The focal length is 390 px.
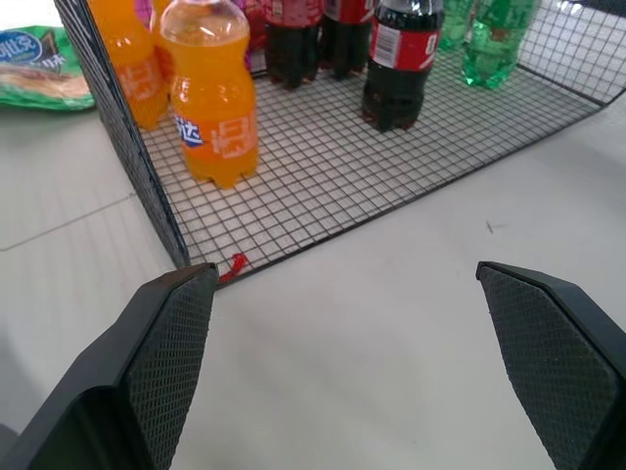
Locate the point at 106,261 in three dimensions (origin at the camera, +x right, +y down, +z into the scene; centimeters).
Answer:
(-14.7, 1.8, 27.2)

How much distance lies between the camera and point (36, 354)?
22.3 centimetres

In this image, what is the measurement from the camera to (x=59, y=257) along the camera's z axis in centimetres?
27.5

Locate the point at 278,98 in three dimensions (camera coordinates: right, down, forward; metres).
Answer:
(-0.038, -0.154, 0.428)

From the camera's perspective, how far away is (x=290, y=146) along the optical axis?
14.58 inches

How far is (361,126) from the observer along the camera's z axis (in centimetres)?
39.8

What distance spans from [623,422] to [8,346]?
0.942 ft

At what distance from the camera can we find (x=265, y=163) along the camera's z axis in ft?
1.153

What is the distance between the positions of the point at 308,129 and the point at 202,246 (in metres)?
0.176

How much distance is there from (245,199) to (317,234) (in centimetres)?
7.1

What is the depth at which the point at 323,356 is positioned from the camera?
0.223 m

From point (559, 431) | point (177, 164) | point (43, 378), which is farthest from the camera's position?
point (177, 164)

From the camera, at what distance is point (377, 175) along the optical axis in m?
0.342

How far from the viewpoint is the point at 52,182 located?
32.9 centimetres

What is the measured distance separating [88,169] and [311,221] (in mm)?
208

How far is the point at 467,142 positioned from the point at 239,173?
22.6 cm

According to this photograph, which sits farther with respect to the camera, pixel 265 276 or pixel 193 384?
pixel 265 276

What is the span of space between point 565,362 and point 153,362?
73mm

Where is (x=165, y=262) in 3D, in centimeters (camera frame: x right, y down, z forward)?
(-10.3, 1.9, 27.0)

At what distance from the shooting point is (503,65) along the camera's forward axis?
435 mm

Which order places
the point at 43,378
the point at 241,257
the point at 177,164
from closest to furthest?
the point at 43,378 → the point at 241,257 → the point at 177,164

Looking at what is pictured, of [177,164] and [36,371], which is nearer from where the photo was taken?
[36,371]

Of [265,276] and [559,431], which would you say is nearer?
[559,431]
